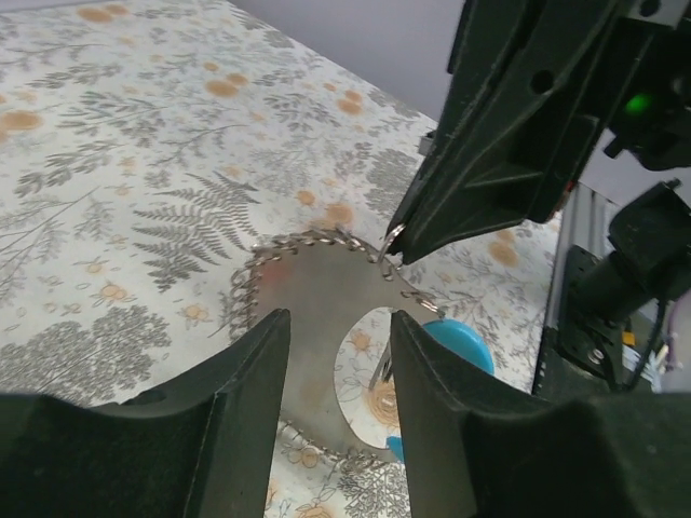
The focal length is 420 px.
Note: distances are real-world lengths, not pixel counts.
the point at (x=205, y=313) distance from the point at (x=651, y=119)	0.315 m.
the point at (x=659, y=195) depth estimate	0.382 m.
the point at (x=341, y=267) camera depth	0.171 m.
the point at (x=651, y=119) range from camera	0.237 m.
depth order the point at (x=40, y=457) vs the point at (x=50, y=110) - farther	The point at (x=50, y=110).
